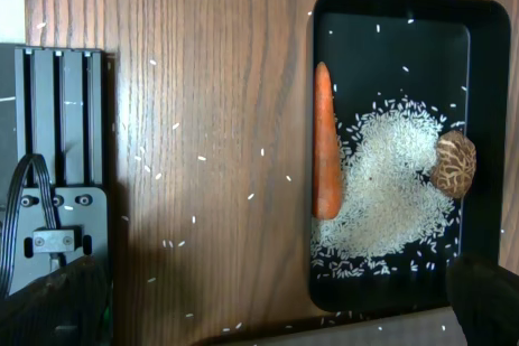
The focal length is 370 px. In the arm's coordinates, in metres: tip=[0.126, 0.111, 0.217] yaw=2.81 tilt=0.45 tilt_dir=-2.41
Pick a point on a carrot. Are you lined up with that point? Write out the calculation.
Carrot: at (327, 174)
Spot straight below the gripper: (216, 165)
Gap right in the image: about 0.092 m
Gap up in the image: about -0.005 m
Image right, in the arm's axes = (cos(yaw), sin(yaw)) = (cos(2.81), sin(2.81)) = (-0.946, 0.326)
Image up, in the arm's axes = (-sin(yaw), cos(yaw)) = (-0.326, -0.946)
Move = gap right * image right + gap up * image up = 0.092 * (-0.946, 0.326) + (-0.005) * (-0.326, -0.946) = (-0.085, 0.035) m
Target = tip + move = (0.126, 0.111) + (-0.085, 0.035) = (0.041, 0.146) m
Length of the move = sqrt((-0.085)^2 + 0.035^2) = 0.092 m
Lined up (within 0.02 m)? 0.092 >= 0.02, so no
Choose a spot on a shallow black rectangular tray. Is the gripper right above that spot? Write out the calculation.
Shallow black rectangular tray: at (450, 45)
Spot straight below the gripper: (216, 165)
Gap right in the image: about 0.222 m
Gap up in the image: about 0.114 m
Image right, in the arm's axes = (cos(yaw), sin(yaw)) = (cos(2.81), sin(2.81)) = (-0.946, 0.326)
Image up, in the arm's axes = (-sin(yaw), cos(yaw)) = (-0.326, -0.946)
Move = gap right * image right + gap up * image up = 0.222 * (-0.946, 0.326) + 0.114 * (-0.326, -0.946) = (-0.247, -0.035) m
Target = tip + move = (0.126, 0.111) + (-0.247, -0.035) = (-0.121, 0.076) m
Length of the move = sqrt((-0.247)^2 + (-0.035)^2) = 0.249 m
Lined up (within 0.02 m)? 0.249 >= 0.02, so no
